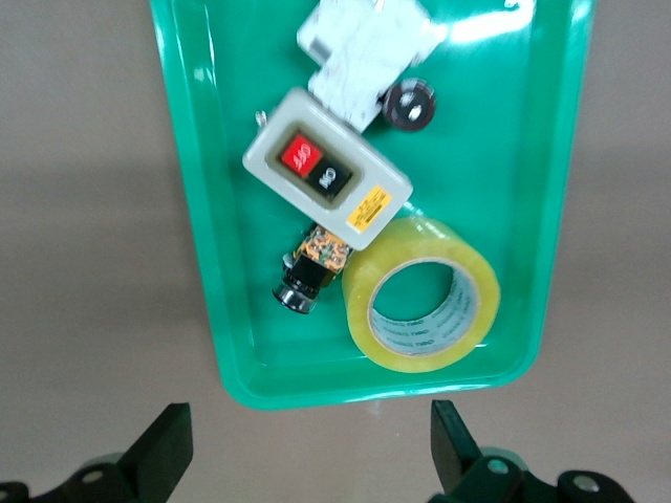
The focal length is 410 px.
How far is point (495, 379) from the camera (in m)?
0.349
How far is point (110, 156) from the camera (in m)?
0.280
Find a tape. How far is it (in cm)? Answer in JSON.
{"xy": [423, 345], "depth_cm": 31.6}
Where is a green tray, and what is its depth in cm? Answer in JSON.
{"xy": [485, 168], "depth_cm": 30.2}
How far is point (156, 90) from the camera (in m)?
0.267
